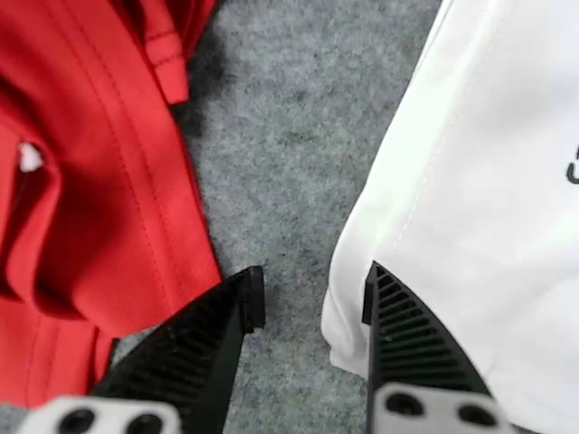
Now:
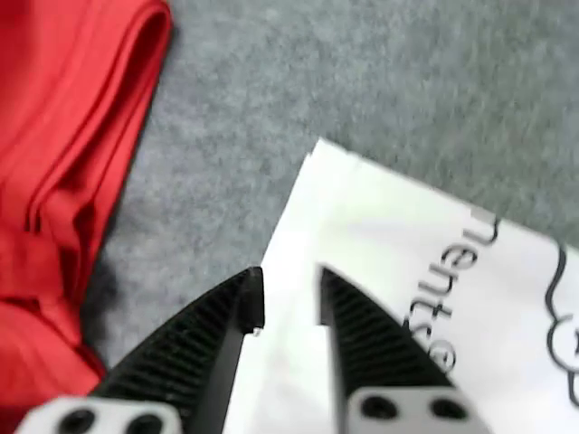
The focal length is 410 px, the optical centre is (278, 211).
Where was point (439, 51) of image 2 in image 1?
out of view
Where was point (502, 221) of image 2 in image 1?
out of view
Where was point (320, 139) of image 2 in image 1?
out of view
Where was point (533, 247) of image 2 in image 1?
out of view
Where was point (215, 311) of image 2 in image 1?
on the gripper
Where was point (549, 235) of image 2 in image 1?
out of view
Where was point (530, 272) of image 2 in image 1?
out of view
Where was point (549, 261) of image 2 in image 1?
out of view
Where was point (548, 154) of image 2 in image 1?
out of view
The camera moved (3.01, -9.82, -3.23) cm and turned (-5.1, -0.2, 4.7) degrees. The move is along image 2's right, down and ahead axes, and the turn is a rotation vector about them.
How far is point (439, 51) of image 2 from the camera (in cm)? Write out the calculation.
In image 1: out of view, so can't triangulate
Estimated depth ≈ 15.1 cm
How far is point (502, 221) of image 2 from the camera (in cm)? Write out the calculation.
In image 1: out of view, so can't triangulate
Estimated depth ≈ 16.2 cm
